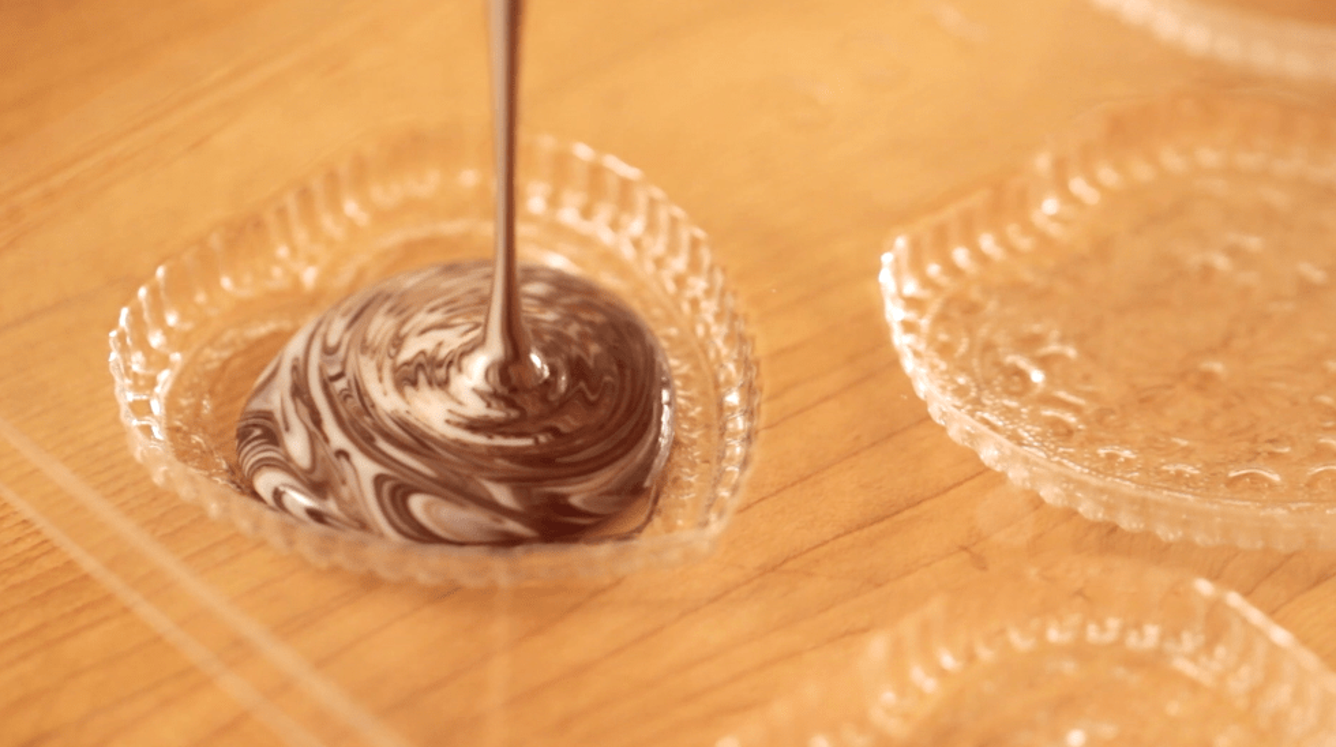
Before I go further, how long is the dark chocolate swirl @ (450, 425)?
~4.3 centimetres

what is distance of the dark chocolate swirl @ (450, 425) to the camera
~22.2 centimetres

